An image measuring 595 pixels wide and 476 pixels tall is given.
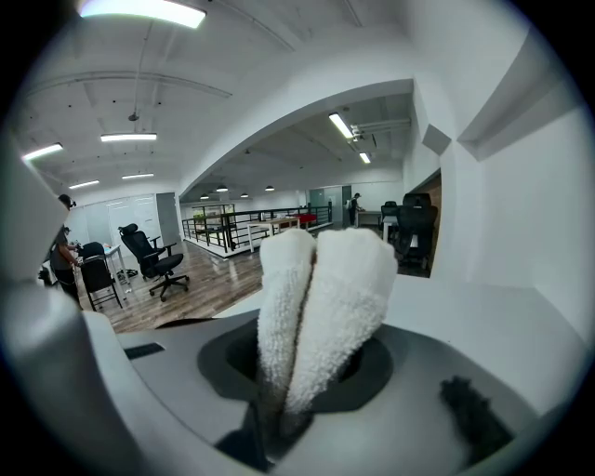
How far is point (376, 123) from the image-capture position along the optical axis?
2.179m

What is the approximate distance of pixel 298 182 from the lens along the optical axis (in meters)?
5.283

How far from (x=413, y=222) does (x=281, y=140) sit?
174.69 inches

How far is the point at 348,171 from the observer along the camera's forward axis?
5.403 meters

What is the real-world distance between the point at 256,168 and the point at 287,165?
1296mm

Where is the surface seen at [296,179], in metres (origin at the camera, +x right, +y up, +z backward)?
(-0.143, 2.368, -5.268)

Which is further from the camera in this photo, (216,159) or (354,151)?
(354,151)

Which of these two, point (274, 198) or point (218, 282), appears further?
point (274, 198)

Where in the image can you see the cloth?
[324, 287]

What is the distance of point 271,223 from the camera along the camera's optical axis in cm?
279.8

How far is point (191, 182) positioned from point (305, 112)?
166.37 inches

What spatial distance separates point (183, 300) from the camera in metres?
1.414

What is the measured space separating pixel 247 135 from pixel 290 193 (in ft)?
10.971

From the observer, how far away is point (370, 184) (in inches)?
200.94

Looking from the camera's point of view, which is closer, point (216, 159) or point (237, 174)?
point (216, 159)

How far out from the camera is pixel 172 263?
1.521 metres

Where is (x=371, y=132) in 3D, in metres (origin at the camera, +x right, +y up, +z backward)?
(1.660, 2.493, -2.569)

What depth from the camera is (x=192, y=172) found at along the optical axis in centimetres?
347.7
